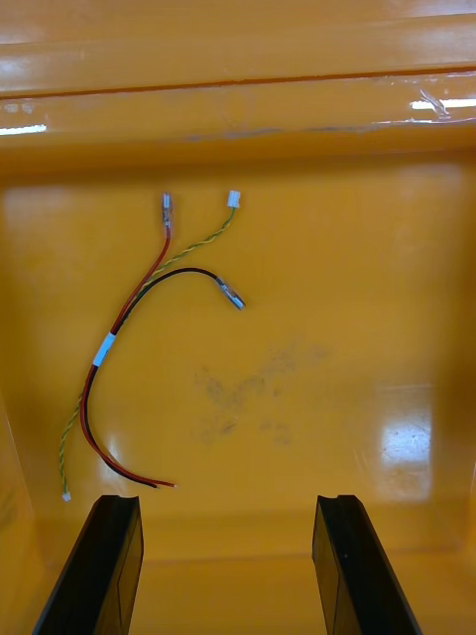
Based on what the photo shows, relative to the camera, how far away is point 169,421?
0.800 ft

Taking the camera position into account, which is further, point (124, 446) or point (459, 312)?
point (124, 446)

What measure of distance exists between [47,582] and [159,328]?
0.209 m

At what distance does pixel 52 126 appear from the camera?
134 mm

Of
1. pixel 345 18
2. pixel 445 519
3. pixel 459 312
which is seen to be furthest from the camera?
pixel 445 519

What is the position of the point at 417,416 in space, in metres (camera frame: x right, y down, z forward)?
(0.119, 0.062, 0.245)

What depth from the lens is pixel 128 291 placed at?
0.218 metres

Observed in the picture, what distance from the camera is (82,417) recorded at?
0.240 meters

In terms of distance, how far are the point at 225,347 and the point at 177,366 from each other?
3.1 centimetres

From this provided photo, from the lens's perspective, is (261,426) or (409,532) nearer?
(261,426)

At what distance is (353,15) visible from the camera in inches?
7.02

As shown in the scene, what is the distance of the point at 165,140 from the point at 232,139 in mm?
24

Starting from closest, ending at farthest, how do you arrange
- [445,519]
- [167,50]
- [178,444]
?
1. [167,50]
2. [178,444]
3. [445,519]

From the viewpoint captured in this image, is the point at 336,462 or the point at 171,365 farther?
the point at 336,462

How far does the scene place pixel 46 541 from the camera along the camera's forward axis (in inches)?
10.76

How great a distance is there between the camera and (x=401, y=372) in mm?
236

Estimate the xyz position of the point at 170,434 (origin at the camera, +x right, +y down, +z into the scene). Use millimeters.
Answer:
(-38, 74, 247)

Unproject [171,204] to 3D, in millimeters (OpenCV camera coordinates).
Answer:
(-30, -58, 202)

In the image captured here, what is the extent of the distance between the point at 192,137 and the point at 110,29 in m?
0.091

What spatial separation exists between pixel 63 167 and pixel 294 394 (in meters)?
0.176

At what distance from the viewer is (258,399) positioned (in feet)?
0.787

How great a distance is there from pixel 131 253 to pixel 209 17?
0.117 m

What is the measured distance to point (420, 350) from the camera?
9.11 inches
